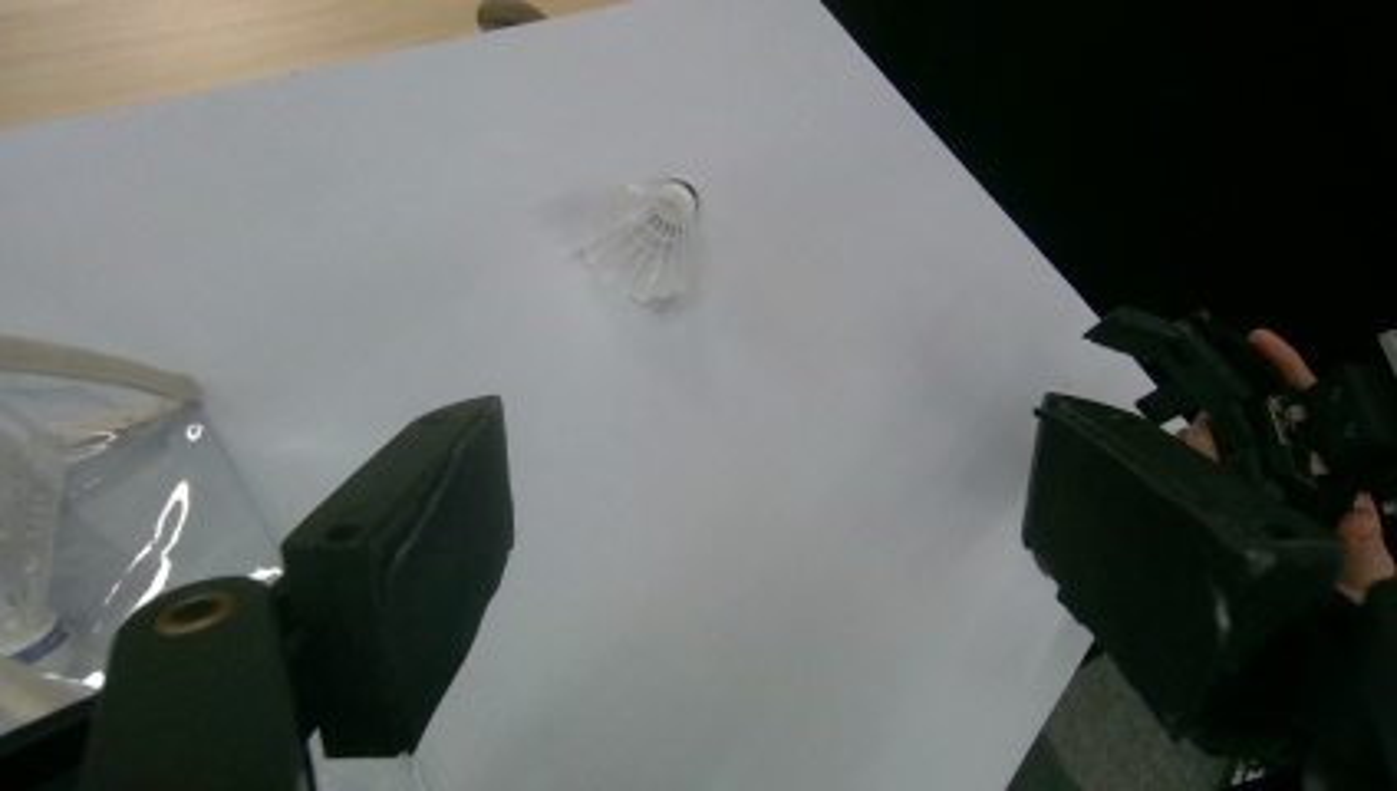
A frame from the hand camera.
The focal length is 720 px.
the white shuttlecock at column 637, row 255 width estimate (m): 0.05
